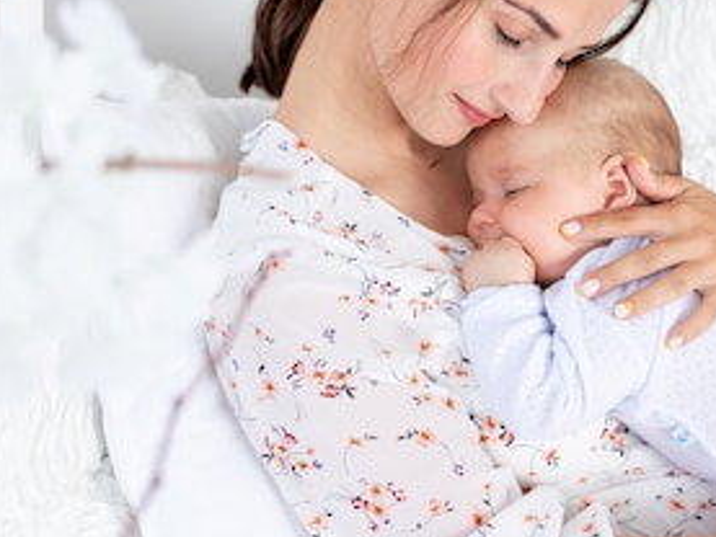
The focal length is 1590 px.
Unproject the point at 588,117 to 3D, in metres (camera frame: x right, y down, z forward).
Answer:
(0.18, -0.12, 1.21)

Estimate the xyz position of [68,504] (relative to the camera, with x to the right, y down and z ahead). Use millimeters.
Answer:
(-198, 163, 1133)

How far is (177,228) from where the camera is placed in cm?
116

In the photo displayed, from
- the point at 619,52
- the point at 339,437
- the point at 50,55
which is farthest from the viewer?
the point at 619,52

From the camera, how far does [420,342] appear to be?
3.72ft

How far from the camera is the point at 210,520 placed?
110 cm

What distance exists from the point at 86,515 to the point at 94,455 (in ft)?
0.15

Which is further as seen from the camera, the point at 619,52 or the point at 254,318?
the point at 619,52

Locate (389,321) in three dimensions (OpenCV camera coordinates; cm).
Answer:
(2, 4, 112)

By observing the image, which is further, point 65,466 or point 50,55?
point 65,466

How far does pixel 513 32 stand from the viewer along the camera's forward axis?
110 centimetres

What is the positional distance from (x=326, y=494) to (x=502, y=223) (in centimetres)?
26

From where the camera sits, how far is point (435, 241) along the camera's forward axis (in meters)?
1.21

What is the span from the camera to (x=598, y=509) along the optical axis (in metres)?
1.12

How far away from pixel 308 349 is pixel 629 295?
0.26 metres

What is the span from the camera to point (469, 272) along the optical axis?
1.18m

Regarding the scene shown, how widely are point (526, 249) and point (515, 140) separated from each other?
0.08 meters

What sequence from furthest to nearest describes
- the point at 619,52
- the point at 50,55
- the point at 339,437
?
the point at 619,52 → the point at 339,437 → the point at 50,55

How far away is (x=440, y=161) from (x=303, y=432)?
299 mm

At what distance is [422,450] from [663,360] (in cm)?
23

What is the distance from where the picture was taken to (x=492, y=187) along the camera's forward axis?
1215 mm

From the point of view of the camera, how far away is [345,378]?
1069 millimetres
